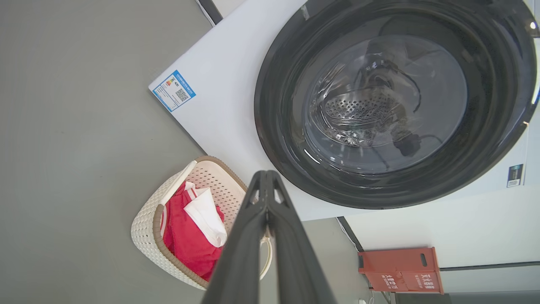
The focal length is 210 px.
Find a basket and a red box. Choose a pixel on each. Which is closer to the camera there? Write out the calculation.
Basket: at (207, 172), depth ≈ 50.4 cm
Red box: at (400, 270), depth ≈ 122.0 cm
Comparison: 50.4 < 122.0
Answer: basket
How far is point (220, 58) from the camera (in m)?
0.420
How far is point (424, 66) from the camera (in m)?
0.342
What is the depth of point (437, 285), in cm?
116.5
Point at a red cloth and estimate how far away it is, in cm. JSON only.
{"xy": [188, 245], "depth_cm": 41.3}
